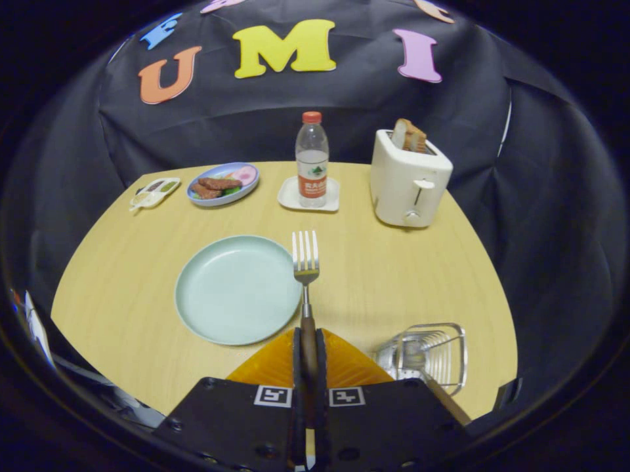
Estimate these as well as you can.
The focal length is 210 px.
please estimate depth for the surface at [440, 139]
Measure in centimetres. 64.1
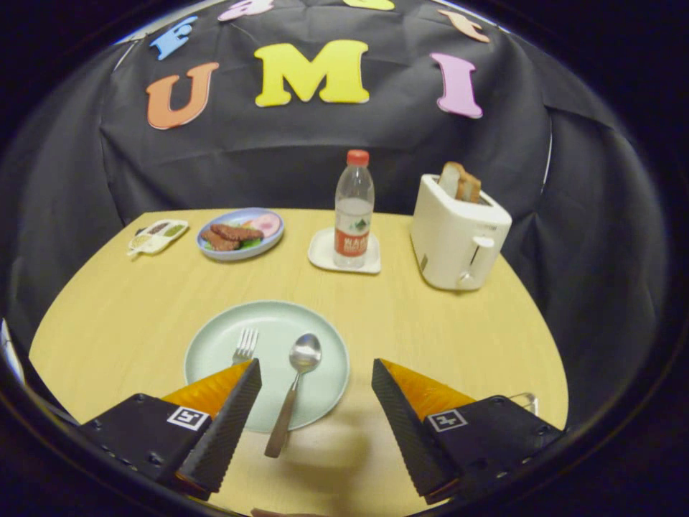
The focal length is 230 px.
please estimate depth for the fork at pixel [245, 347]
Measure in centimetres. 26.8
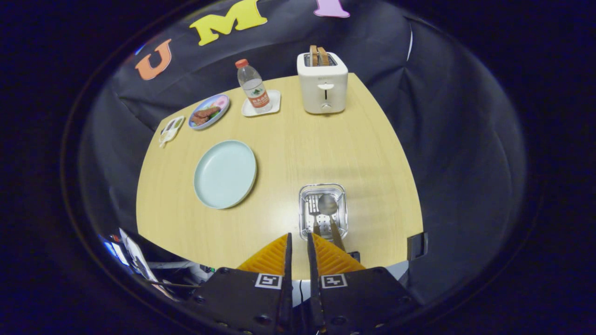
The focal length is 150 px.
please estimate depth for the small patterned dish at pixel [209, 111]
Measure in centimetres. 47.1
